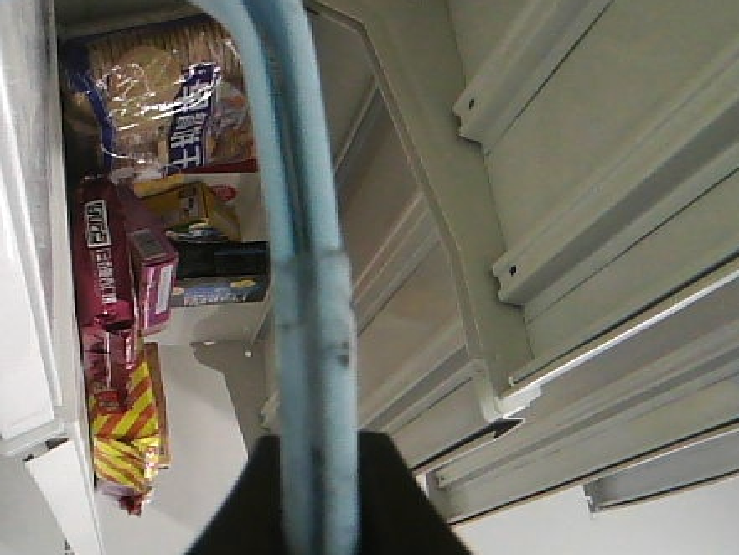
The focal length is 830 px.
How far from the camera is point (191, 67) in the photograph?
1.978 feet

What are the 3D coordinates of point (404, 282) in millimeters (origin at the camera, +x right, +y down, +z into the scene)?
(34, 6, 806)

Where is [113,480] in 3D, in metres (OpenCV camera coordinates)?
(-0.292, 0.232, 0.927)

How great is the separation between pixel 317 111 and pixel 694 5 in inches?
12.43

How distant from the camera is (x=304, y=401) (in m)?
0.096

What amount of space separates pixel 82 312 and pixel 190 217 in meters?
0.209

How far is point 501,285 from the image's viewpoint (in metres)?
0.520

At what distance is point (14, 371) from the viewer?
1.004ft

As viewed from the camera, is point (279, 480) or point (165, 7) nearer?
point (279, 480)

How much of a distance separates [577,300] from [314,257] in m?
0.394

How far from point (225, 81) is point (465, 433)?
438 mm

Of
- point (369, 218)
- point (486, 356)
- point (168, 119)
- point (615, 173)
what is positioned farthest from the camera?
point (369, 218)

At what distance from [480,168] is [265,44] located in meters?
0.472

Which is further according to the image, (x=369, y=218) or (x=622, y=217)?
(x=369, y=218)

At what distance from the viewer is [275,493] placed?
95 millimetres

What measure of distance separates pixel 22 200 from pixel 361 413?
2.452 ft

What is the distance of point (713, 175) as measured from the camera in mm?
361

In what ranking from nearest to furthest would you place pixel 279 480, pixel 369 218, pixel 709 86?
1. pixel 279 480
2. pixel 709 86
3. pixel 369 218

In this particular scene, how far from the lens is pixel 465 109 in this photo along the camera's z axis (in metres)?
0.557

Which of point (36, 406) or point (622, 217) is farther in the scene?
point (622, 217)

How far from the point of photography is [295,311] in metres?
0.096

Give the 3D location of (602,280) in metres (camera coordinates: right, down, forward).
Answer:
(0.123, 0.002, 0.445)

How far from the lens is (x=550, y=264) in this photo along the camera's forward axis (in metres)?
0.474
